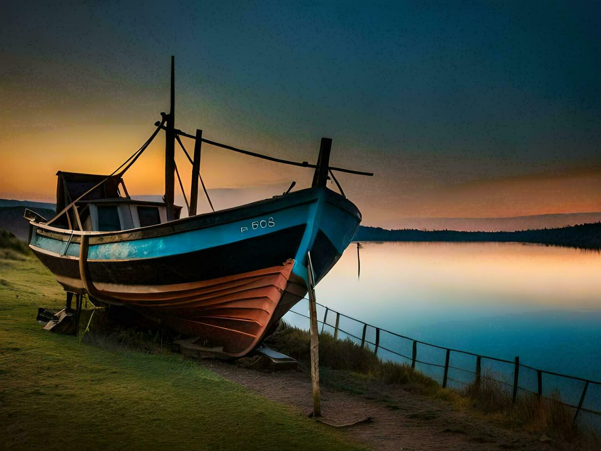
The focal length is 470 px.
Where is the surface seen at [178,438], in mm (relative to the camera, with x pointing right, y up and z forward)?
(-1347, -2352, 5173)

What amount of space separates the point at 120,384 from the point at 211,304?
2703 millimetres

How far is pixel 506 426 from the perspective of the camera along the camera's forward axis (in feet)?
24.5

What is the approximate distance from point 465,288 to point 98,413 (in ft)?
174

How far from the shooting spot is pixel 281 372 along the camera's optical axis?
29.8ft

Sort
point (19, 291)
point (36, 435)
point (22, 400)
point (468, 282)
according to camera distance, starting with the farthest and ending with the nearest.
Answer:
point (468, 282)
point (19, 291)
point (22, 400)
point (36, 435)

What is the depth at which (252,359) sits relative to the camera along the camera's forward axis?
939cm

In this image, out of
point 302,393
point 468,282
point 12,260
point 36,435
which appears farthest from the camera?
point 468,282

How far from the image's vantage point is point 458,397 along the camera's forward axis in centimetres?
913

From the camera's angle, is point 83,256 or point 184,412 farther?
point 83,256

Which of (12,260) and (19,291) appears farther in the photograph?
(12,260)

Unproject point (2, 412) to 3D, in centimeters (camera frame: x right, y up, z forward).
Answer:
(-337, -211, 537)

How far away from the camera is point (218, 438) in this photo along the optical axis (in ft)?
17.4

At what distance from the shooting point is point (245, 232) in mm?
8446

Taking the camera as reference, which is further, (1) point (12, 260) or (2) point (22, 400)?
(1) point (12, 260)

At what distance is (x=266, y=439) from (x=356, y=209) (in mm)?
5533

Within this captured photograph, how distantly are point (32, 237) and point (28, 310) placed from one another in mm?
3960

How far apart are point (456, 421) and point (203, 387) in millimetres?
4029

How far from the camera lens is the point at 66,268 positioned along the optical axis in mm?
11891

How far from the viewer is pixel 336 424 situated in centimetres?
643

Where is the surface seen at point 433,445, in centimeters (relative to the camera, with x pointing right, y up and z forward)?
(176, -290, 607)

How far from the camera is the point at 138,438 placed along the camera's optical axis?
200 inches

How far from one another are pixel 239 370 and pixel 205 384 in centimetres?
160
